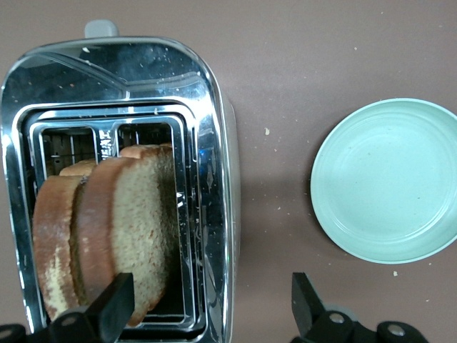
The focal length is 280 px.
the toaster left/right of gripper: left
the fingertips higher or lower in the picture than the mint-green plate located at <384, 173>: lower
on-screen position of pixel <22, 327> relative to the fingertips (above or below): below
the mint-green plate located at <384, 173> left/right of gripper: right
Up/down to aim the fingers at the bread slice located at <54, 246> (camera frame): up
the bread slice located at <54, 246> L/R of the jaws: left
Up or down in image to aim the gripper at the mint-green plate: up
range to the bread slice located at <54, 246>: 5.8 inches
